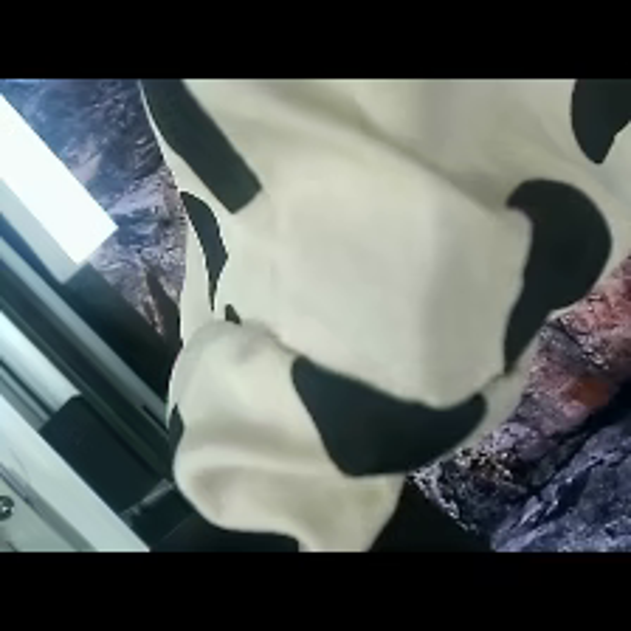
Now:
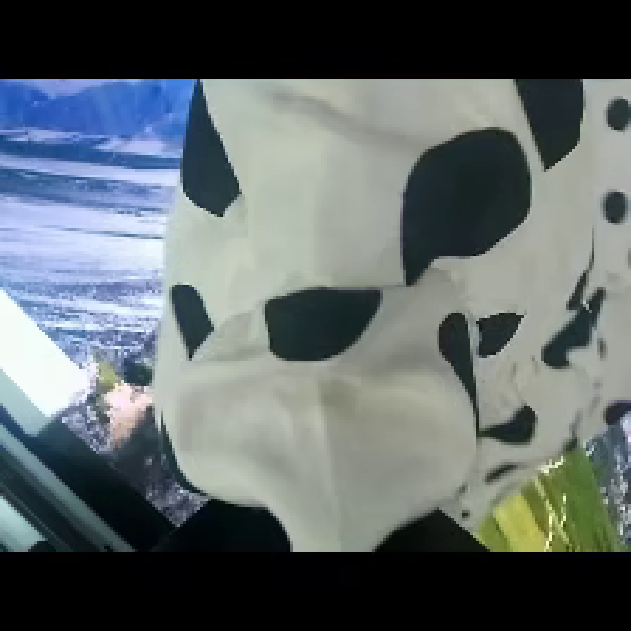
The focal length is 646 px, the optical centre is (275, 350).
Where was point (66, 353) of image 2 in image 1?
[99, 202]
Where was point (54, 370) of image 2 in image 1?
[87, 220]
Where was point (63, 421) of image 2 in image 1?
[96, 277]
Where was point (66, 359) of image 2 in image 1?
[99, 208]
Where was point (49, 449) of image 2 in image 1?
[80, 307]
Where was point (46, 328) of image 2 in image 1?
[77, 171]
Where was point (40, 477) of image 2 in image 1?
[71, 336]
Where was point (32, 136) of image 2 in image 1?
out of view
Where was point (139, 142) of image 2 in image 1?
out of view
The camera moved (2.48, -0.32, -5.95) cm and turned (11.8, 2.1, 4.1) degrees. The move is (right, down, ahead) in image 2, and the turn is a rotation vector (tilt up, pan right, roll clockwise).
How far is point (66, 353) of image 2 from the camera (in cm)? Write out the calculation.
Same point in image 1: (99, 202)
Lens distortion: small
With the camera's turn undone = (99, 202) rotated by (-11.8, -2.1, -4.1) degrees = (72, 350)
Shift in x = 72 - 66 = 6 px, too small to triangulate
Depth by eye ~ 61.1 cm
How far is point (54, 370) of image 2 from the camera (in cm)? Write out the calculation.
Same point in image 1: (87, 220)
Lens distortion: small
With the camera's turn undone = (87, 220) rotated by (-11.8, -2.1, -4.1) degrees = (61, 368)
Shift in x = 61 - 54 = 7 px, too small to triangulate
Depth by eye ~ 60.9 cm
